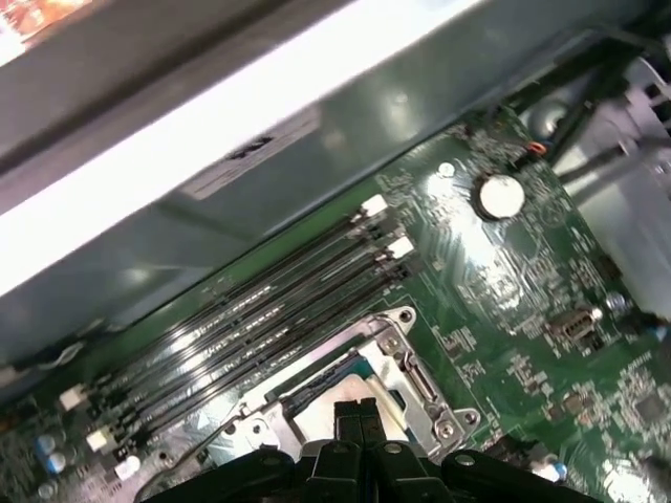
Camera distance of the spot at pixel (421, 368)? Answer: ~18.4 centimeters.
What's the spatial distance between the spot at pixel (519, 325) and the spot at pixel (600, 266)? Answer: ~4.7 centimeters.
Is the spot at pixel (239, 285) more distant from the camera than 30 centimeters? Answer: No.
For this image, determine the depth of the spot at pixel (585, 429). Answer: ~19.2 centimeters.
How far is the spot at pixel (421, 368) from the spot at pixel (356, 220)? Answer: ~7.2 centimeters.
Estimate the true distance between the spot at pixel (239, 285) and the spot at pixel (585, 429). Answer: ~17.4 centimeters.
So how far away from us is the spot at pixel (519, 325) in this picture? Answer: ~19.3 centimeters.
